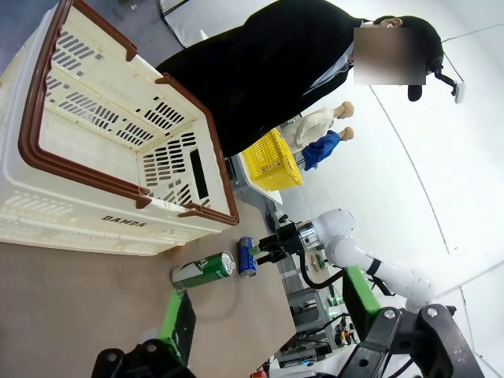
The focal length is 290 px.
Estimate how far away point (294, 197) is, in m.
4.764
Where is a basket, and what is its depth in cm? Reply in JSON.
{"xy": [118, 189], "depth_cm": 25.1}
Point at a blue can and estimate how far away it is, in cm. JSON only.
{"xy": [247, 257], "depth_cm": 90.1}
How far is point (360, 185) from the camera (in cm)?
429.1
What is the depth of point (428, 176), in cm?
382.3
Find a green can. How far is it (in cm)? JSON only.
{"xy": [203, 271], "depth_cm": 54.9}
